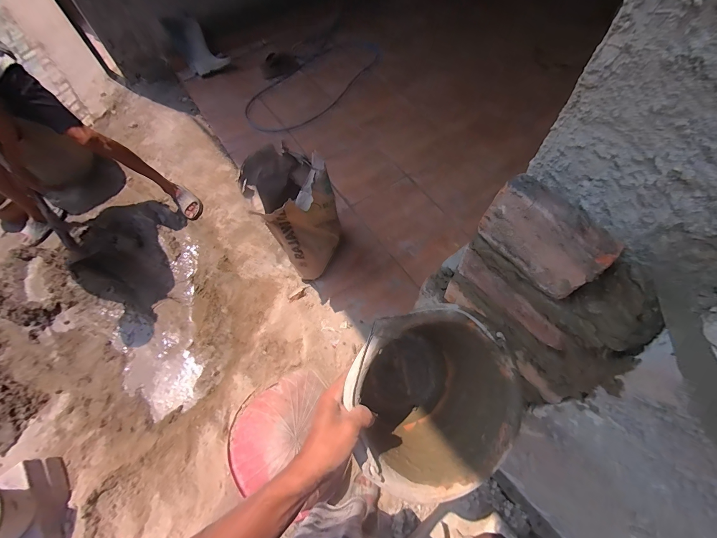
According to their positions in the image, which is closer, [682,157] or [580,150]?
[682,157]

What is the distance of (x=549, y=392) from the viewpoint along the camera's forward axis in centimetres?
52.0

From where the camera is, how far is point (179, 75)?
2.063m

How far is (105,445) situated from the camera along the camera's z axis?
1321 mm

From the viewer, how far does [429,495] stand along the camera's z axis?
15.84 inches

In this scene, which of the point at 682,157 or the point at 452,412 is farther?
the point at 452,412

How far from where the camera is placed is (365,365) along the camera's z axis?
0.389 m

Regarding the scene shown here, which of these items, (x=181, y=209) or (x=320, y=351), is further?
(x=181, y=209)

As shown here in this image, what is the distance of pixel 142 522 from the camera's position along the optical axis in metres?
1.069

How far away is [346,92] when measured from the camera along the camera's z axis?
2.073 meters

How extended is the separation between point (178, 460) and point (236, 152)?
1.589m

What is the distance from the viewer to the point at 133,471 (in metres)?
1.202

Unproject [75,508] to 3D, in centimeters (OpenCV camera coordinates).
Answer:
(-99.5, 84.0, 109.3)

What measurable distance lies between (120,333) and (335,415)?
5.493ft

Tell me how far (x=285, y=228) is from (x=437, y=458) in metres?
0.998

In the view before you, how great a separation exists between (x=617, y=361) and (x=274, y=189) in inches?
45.01

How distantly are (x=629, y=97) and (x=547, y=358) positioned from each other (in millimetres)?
355

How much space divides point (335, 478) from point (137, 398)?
1.034m

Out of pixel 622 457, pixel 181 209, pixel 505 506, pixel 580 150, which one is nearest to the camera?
pixel 580 150

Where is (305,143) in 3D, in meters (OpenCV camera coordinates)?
(-0.330, -0.784, 1.944)

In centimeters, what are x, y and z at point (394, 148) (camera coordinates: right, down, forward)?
(22.9, -76.1, 196.7)

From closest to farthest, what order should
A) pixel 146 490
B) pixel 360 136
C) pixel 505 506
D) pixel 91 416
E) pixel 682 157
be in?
pixel 682 157 → pixel 505 506 → pixel 146 490 → pixel 91 416 → pixel 360 136

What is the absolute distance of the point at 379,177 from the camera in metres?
1.794
